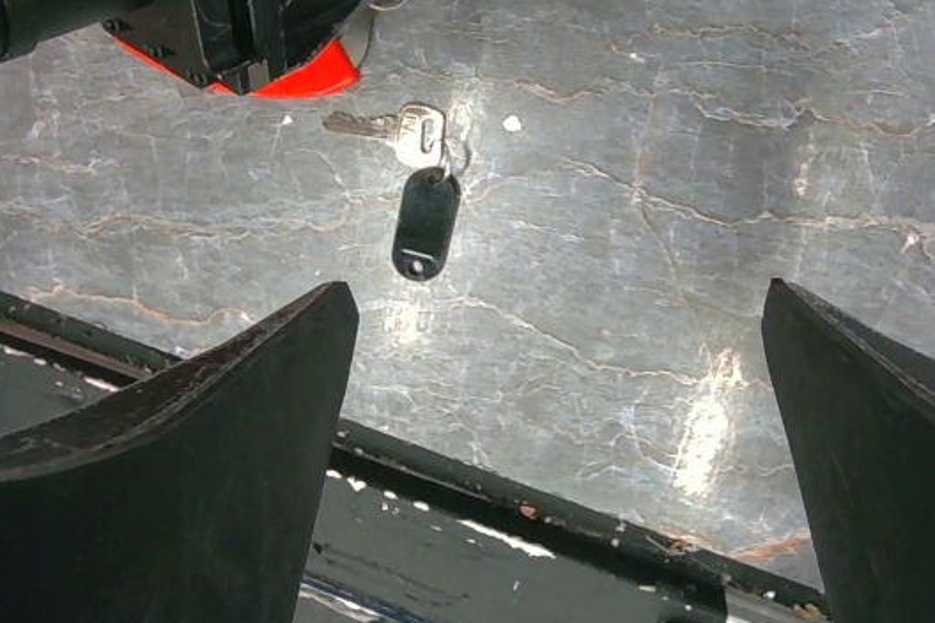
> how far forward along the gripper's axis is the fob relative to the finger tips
12.5 centimeters.
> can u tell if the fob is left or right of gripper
Left.
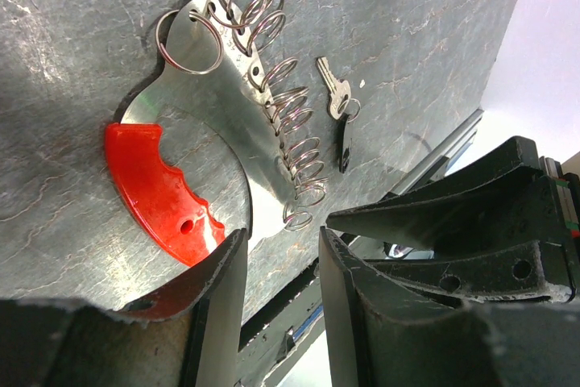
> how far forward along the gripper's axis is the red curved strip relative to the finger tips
1.1 centimeters.
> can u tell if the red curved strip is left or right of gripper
Left.
